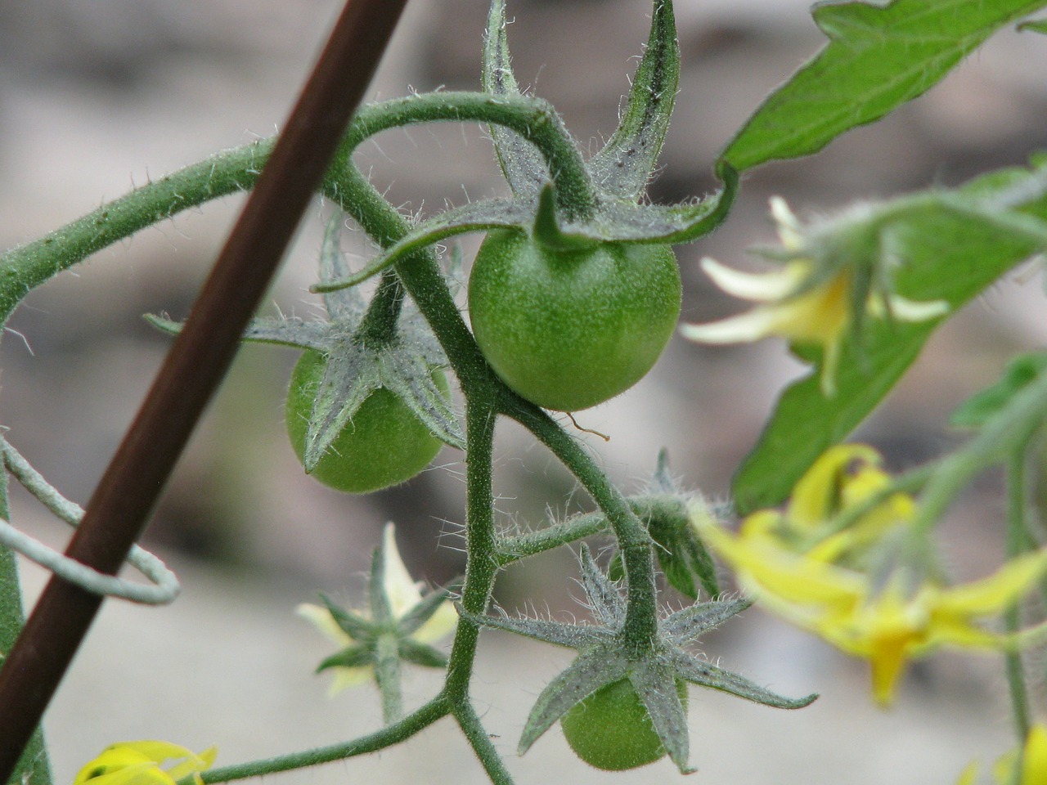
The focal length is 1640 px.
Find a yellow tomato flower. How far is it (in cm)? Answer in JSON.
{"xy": [799, 302], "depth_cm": 11.7}
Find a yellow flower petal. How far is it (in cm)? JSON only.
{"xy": [755, 280], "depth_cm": 11.7}
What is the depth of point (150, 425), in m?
0.128
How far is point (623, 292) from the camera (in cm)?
15.4
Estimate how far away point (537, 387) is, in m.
0.158
